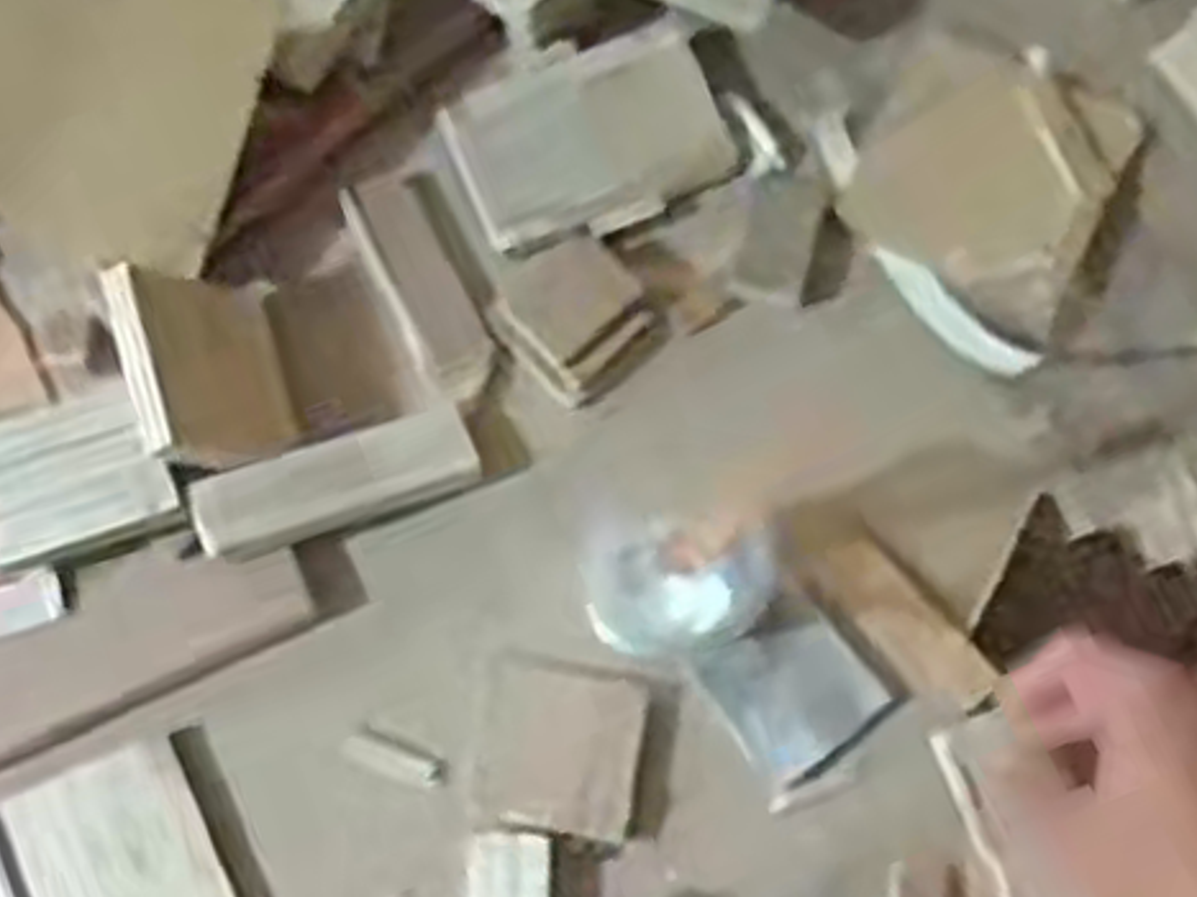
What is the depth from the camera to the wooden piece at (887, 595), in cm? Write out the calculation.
Edges: (792, 511), (984, 705)
True size across the view ~ 11.3 cm
Size in pixels = sqrt((984 - 792)**2 + (705 - 511)**2) = 273 px
Focal length ~ 1540 px
Depth = focal length * true size / size in pixels = 1540 * 11.3 / 273 = 63.7 cm
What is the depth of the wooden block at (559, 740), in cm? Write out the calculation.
Edges: (572, 664), (545, 834)
True size across the view ~ 7.0 cm
Size in pixels = sqrt((572 - 545)**2 + (834 - 664)**2) = 172 px
Depth = focal length * true size / size in pixels = 1540 * 7.0 / 172 = 62.7 cm
